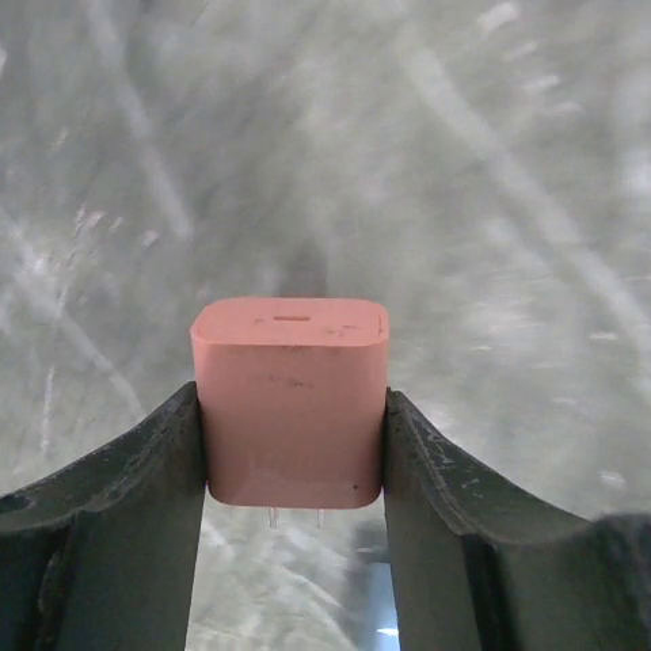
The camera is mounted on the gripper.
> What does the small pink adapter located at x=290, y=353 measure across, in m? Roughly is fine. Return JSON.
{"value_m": 0.04}
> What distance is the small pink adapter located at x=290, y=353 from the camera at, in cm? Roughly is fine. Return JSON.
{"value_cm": 12}
